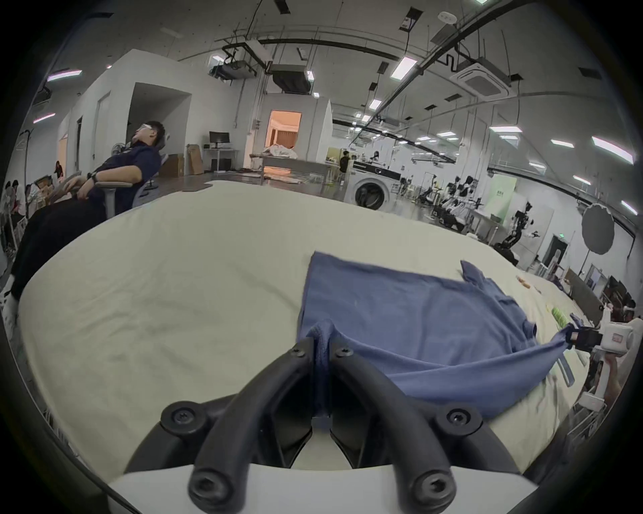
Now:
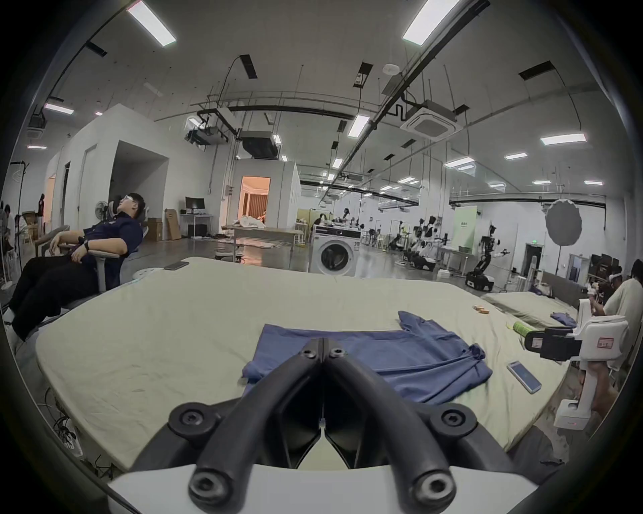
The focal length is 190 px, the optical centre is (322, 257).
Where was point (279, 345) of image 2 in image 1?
[336, 282]
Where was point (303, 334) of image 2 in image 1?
[365, 270]
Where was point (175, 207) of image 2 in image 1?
[198, 142]
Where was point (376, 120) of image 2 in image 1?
[423, 66]
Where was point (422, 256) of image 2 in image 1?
[453, 215]
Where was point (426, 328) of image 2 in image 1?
[488, 286]
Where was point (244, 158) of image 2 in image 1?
[274, 92]
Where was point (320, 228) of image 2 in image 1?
[358, 164]
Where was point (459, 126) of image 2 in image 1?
[513, 92]
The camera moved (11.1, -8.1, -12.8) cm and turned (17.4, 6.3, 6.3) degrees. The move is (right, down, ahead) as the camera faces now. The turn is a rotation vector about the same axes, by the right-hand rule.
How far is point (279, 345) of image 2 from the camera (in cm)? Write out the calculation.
In image 1: (336, 282)
Lens distortion: too large to triangulate
Estimated depth ≈ 44.8 cm
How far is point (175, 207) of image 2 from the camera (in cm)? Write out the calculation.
In image 1: (198, 142)
Lens distortion: too large to triangulate
Estimated depth ≈ 444.7 cm
